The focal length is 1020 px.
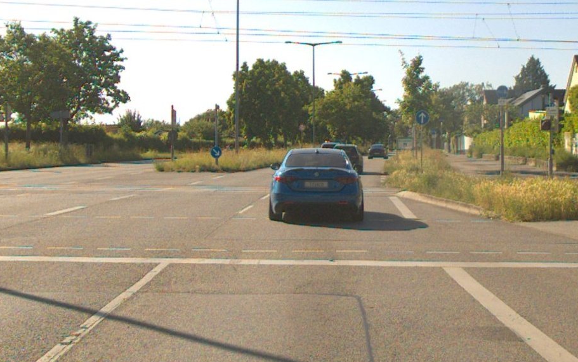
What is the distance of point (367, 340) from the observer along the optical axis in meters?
7.95

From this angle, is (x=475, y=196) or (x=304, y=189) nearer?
(x=304, y=189)

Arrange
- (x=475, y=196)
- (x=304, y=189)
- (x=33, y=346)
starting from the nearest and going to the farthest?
(x=33, y=346) < (x=304, y=189) < (x=475, y=196)

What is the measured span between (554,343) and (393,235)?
29.5ft

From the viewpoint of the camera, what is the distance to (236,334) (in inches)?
318

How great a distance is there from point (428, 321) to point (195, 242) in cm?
709

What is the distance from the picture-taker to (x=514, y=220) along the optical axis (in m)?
20.4

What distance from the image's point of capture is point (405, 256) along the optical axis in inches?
550

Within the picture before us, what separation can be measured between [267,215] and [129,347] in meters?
13.8

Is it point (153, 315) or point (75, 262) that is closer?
point (153, 315)

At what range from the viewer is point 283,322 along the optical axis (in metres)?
8.59

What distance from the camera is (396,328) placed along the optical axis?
336 inches

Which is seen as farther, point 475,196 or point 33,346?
point 475,196

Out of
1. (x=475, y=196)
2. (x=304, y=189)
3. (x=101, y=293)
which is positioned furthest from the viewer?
(x=475, y=196)

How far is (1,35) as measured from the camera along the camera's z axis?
7918cm

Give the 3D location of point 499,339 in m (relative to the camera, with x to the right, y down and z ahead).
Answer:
(1.66, 1.19, 8.10)

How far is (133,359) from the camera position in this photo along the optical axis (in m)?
7.17

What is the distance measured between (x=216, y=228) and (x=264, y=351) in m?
10.4

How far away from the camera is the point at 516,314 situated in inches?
365

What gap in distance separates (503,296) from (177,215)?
37.1 ft

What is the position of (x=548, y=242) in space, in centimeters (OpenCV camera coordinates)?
(407, 92, 1597)

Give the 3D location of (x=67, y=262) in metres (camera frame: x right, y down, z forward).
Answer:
(-2.72, 0.95, 12.75)

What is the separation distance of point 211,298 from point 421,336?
8.70 ft
